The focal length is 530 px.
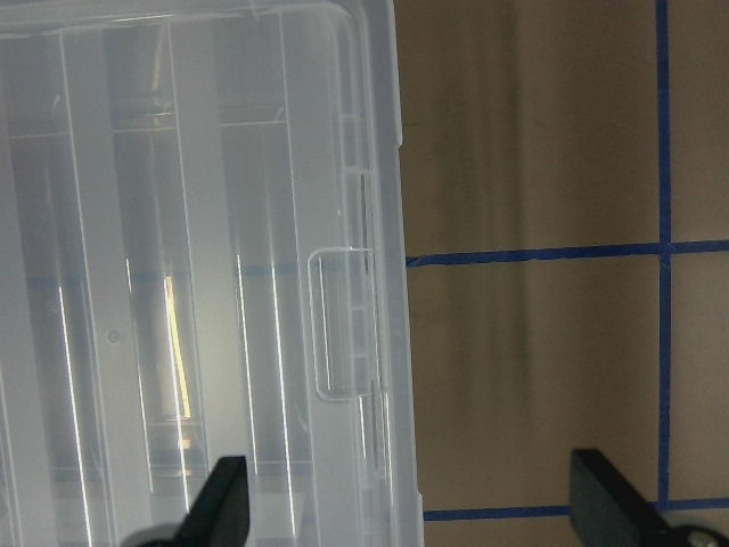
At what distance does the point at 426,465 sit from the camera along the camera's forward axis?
0.490 m

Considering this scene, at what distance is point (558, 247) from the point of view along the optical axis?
1.536 ft

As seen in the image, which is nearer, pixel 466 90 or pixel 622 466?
pixel 466 90

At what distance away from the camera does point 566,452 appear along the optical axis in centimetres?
48.7

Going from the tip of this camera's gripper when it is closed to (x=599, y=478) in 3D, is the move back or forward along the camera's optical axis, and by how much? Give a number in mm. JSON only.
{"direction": "back", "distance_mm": 33}

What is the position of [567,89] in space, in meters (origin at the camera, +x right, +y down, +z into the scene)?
(0.172, -0.158, 0.454)

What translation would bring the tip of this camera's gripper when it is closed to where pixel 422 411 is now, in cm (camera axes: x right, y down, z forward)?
(3.9, 6.9, 32.5)

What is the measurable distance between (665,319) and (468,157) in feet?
0.748

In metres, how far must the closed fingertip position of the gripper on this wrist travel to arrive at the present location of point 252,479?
0.315

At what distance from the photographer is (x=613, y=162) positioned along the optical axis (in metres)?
0.460

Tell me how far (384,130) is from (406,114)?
20.0 cm

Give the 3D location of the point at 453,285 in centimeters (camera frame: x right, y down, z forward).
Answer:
(7.8, 1.1, 47.3)

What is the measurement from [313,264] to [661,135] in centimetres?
31.9

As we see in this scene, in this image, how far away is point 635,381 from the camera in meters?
0.478

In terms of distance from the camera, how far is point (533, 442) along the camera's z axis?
0.486 meters

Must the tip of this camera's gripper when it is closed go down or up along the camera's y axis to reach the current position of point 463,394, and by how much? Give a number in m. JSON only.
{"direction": "down", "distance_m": 0.053}

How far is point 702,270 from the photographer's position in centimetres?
46.7

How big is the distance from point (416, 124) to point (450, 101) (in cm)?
3.5

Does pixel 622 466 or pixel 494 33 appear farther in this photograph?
pixel 622 466

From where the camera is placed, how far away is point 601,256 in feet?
1.536

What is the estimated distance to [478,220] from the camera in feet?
1.532

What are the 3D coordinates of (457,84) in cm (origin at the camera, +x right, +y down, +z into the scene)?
(7.8, -16.2, 45.6)

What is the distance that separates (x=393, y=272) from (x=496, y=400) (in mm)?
254

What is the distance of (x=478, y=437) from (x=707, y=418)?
0.209 metres
